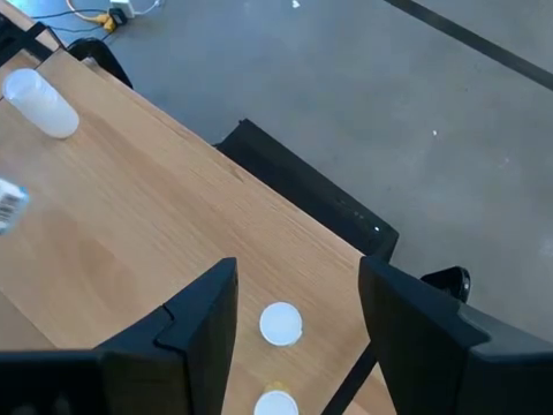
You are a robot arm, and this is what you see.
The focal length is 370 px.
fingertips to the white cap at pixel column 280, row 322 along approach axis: 9.6 cm
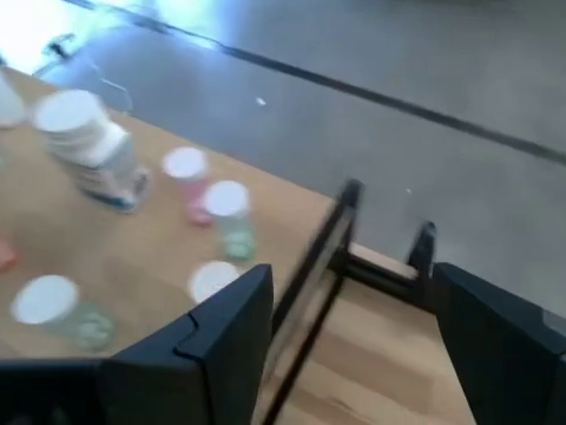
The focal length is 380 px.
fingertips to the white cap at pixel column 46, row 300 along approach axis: 6.7 cm
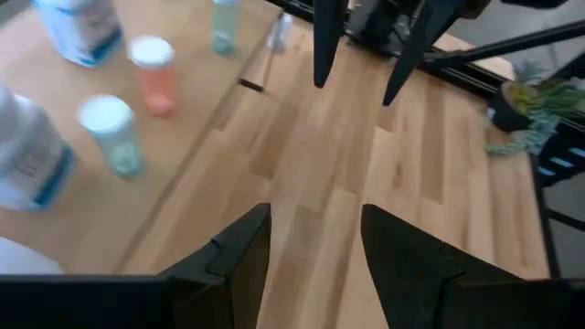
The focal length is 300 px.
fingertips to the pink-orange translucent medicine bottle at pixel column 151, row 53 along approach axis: 12.0 cm
